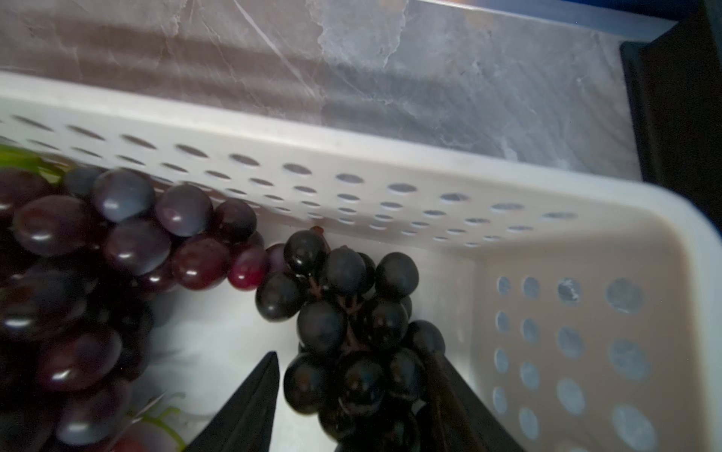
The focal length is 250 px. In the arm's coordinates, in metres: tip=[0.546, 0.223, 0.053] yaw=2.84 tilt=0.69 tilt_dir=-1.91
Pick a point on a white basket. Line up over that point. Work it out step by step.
White basket: pixel (570, 289)
Going straight down, the gripper lands at: (354, 365)
Error right in the picture ~ 0.070 m
Error up in the picture ~ 0.026 m
Picture right, in the arm's axes = (cos(yaw), sin(yaw)) = (cos(2.84), sin(2.84)) = (-0.955, 0.297)
Picture up, in the arm's axes = (-sin(yaw), cos(yaw)) = (-0.297, -0.955)
Move = error right * picture right + error up * picture up = 0.070 * (-0.955, 0.297) + 0.026 * (-0.297, -0.955) = (-0.075, -0.004) m
New position = tip + move = (0.546, 0.223) + (-0.075, -0.004) = (0.471, 0.219) m
Distance to move = sqrt((-0.075)**2 + (-0.004)**2) = 0.075 m
Lined up before the move (within 0.02 m)? 0.075 >= 0.02, so no
